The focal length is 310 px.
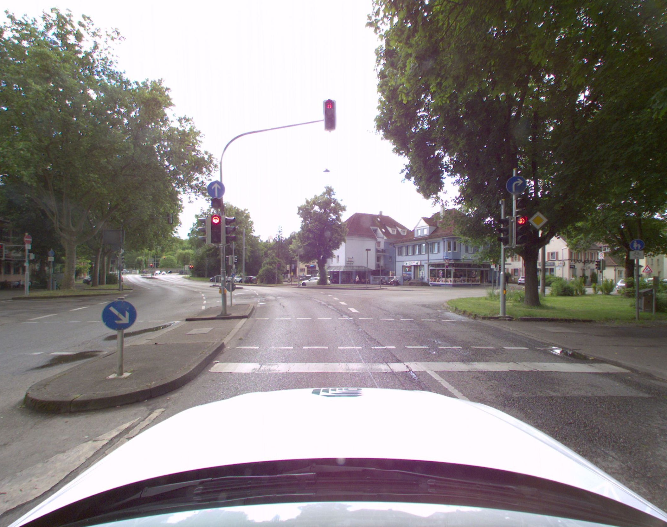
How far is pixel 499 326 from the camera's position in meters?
9.07

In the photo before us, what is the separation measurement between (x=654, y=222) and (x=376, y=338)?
32127 millimetres

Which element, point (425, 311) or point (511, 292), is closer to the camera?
point (425, 311)

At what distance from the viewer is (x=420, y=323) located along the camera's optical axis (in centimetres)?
939

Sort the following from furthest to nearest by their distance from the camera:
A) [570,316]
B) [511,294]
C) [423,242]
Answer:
1. [423,242]
2. [511,294]
3. [570,316]

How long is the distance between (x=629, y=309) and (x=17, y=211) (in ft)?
140

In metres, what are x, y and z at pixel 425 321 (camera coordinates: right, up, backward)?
(2.97, -1.85, -9.88)

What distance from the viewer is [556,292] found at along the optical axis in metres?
25.5

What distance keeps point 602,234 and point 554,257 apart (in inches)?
1300

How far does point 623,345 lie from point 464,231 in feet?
28.3

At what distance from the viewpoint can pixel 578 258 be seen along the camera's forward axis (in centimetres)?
5052

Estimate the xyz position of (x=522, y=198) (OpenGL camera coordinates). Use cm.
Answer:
(857, 290, -1404)

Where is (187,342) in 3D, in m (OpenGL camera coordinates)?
(-2.99, -1.59, -6.21)

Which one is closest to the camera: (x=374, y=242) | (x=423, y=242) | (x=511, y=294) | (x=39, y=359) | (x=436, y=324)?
(x=39, y=359)

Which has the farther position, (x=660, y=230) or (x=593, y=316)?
(x=660, y=230)

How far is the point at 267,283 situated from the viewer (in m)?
43.7

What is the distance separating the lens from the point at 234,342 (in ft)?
22.0

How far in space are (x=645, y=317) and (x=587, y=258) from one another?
167ft

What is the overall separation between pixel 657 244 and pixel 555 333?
23503 mm

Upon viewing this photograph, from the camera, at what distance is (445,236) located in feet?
144

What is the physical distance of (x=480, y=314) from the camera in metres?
10.7

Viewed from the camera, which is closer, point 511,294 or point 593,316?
point 593,316

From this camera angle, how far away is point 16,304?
17.1 m
